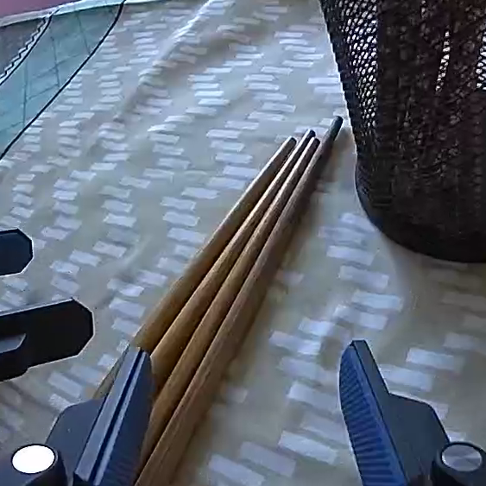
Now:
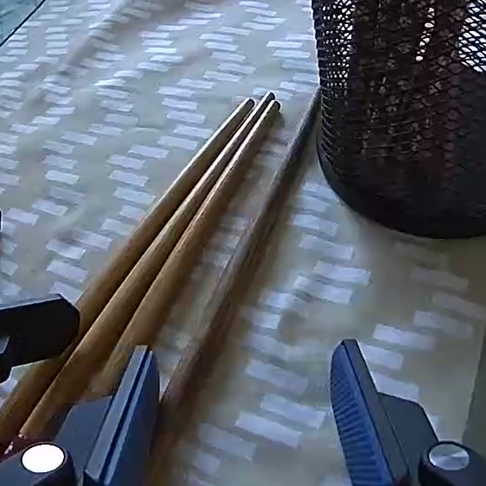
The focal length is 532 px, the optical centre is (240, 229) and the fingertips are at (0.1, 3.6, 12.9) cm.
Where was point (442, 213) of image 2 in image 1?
[472, 237]
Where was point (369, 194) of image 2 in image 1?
[404, 223]
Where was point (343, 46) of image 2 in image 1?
[366, 87]
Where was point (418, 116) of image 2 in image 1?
[442, 147]
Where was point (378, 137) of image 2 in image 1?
[405, 170]
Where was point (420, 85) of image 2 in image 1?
[442, 116]
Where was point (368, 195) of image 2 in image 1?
[402, 224]
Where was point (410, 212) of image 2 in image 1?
[442, 238]
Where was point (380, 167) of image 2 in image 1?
[409, 198]
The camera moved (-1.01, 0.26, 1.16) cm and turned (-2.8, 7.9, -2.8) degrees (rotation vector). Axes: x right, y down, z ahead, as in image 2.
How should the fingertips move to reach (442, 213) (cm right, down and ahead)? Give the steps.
Match in image 1: (472, 237)
Lens distortion: too large to triangulate
Depth by eye ≈ 14.1 cm
Right of the camera ≈ 5.7 cm
Down from the camera ≈ -0.4 cm
From the fingertips = (right, down, depth) − fingertips = (5.7, -0.4, 14.1) − (0.1, 3.6, 12.9) = (5.6, -4.0, 1.2) cm
Between the fingers? no
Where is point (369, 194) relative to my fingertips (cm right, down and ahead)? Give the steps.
Match in image 1: (404, 223)
Lens distortion: small
With the camera's turn undone = (404, 223) rotated by (2.8, -7.9, 2.8) degrees = (327, 204)
Disparity in x = 327 − 369 = -42 px
Pixels from centre = 327 − 240 = 87 px
Depth = (focal length × move right − pixels from centre × move ahead) ÷ disparity = (532 × (-1.01) − 87 × 1.16) ÷ (-42) = (-537.32 − 100.92) ÷ (-42) = -638.24 ÷ (-42) = 15.2 cm
Right of the camera = (x − centre x) × depth ÷ focal length = (369 − 240) × 15.2 ÷ 532 = 3.7 cm
Down from the camera = (y − centre y) × depth ÷ focal length = (194 − 229) × 15.2 ÷ 532 = -1.0 cm
From the fingertips = (right, down, depth) − fingertips = (3.7, -1.0, 15.2) − (0.1, 3.6, 12.9) = (3.6, -4.6, 2.3) cm
Between the fingers? no
